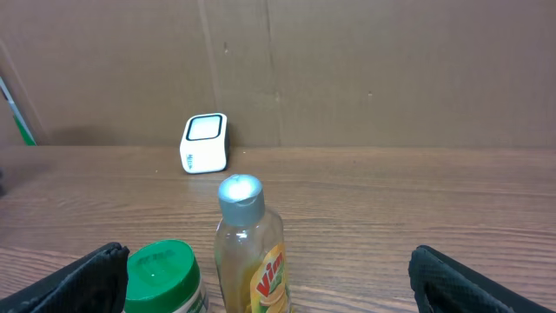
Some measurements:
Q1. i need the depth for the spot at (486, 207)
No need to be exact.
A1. 389 mm

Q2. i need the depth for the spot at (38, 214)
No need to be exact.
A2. 492 mm

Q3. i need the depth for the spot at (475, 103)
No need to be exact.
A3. 522 mm

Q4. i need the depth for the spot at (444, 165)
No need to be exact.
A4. 503 mm

